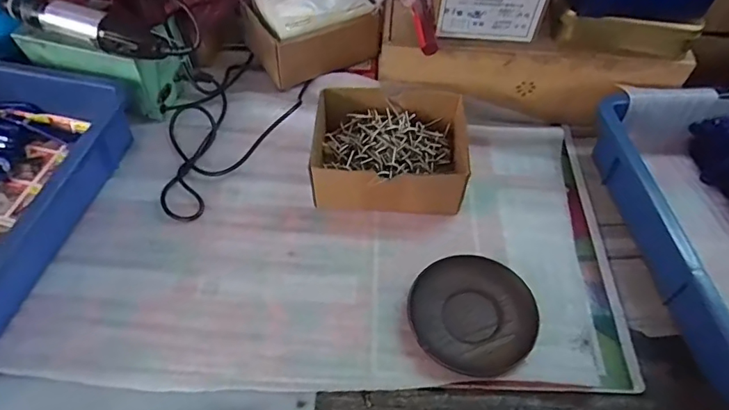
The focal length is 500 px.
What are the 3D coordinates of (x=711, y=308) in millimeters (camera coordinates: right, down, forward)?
(273, 81, 392)

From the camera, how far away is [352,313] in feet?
1.544

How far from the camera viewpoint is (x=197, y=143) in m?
0.578

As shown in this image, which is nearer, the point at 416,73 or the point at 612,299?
the point at 612,299

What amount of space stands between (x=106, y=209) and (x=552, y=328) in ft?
1.520

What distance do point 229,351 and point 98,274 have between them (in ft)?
0.517

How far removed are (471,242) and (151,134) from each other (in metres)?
0.389

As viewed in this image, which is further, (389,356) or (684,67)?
(684,67)

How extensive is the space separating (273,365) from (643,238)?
1.219 feet

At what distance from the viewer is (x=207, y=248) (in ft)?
1.667

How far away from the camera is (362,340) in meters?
0.455

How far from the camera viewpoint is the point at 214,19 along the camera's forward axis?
0.598 meters

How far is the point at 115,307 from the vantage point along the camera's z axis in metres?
0.466

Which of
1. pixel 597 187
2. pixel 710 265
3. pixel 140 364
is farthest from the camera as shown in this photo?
pixel 597 187

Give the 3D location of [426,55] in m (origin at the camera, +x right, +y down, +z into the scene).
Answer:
(0.065, -0.156, 0.522)

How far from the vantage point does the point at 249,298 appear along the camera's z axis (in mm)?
476

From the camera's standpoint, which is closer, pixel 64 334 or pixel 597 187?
pixel 64 334

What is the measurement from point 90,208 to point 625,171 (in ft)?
1.800

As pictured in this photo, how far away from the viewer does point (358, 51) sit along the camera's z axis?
0.637 m

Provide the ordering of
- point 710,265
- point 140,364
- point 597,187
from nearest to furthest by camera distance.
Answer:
point 140,364, point 710,265, point 597,187

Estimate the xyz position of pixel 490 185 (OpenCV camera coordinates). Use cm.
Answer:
(14.0, -2.1, 55.6)

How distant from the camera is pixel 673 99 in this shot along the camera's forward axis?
516 mm

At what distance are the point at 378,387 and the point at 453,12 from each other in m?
0.374
